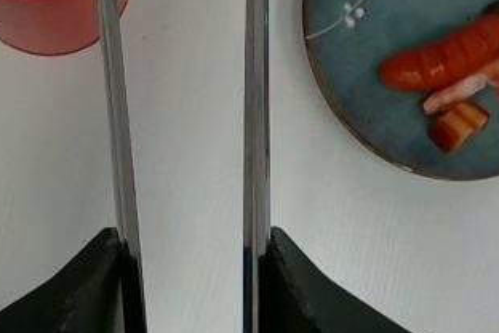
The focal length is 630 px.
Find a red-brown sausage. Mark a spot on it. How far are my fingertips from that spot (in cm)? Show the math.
Where the fingertips would meet: at (192, 243), depth ≈ 14.9 cm
Red-brown sausage: at (431, 66), depth ≈ 39.7 cm
Ahead = object depth − fingertip depth = 39.7 − 14.9 = 24.8 cm
Right of the fingertips ≈ 15.3 cm
Down from the fingertips ≈ -8.1 cm
Straight-line distance = √(ahead² + right² + down²) = √(24.8² + 15.3² + (-8.1)²) = 30.2 cm
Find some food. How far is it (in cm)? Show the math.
Location: (463, 120)
Edges: (435, 143), (479, 108)
Size in pixels = √((479 − 435)² + (143 − 108)²) = 56 px
Real size ≈ 3.6 cm
Depth = focal length × real size ÷ size in pixels = 630 × 3.6 ÷ 56 = 40.5 cm
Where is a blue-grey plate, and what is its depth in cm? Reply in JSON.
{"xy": [381, 0], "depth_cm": 42.2}
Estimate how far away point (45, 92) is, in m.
0.400
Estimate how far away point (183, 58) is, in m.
0.412
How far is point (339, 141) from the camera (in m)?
0.423
